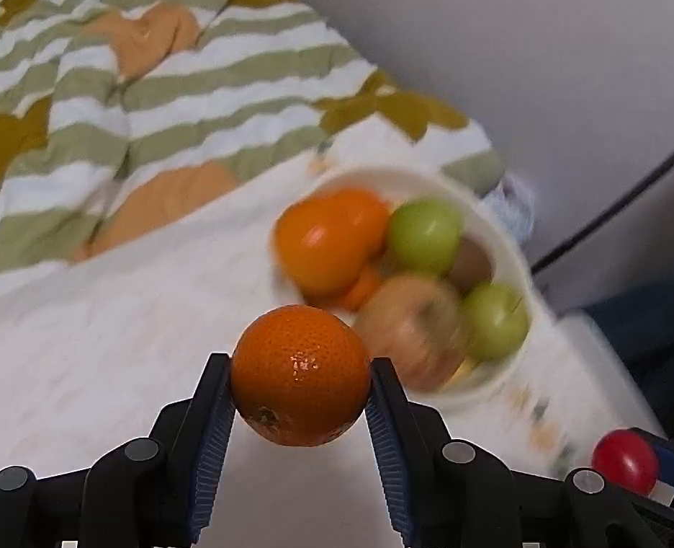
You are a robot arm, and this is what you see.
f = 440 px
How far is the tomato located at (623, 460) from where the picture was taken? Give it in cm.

13.6 cm.

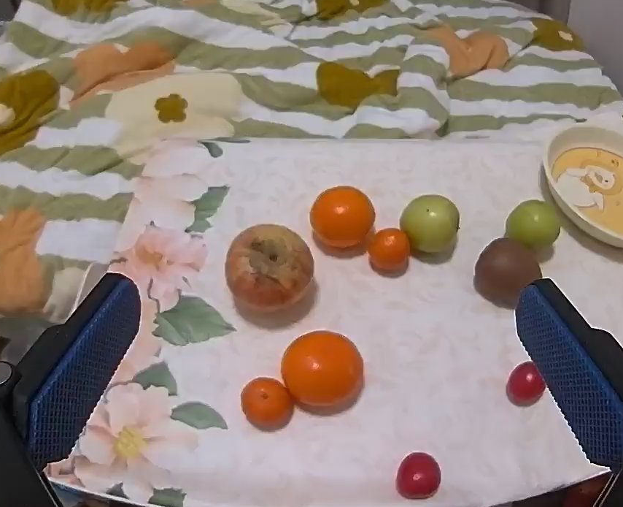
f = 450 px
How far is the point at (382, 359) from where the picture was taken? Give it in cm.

35.2 cm.

